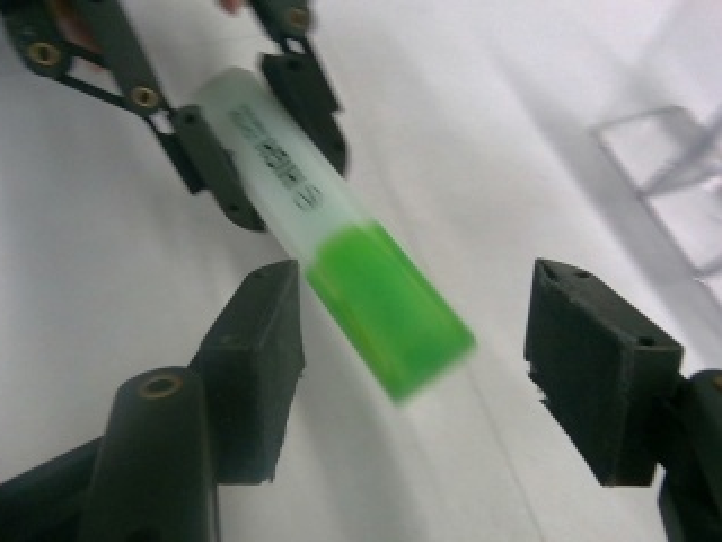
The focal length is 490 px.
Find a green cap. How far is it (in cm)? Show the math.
Pixel: (391, 310)
Edges: (335, 237), (437, 374)
Apparent span = sqrt((437 - 335)^2 + (374 - 237)^2) = 171 px
Real span ≈ 4.2 cm
Depth = focal length * real span / apparent span = 490 * 4.2 / 171 = 12.0 cm
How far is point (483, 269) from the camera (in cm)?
19.3
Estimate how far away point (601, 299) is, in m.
0.082
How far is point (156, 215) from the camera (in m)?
0.190
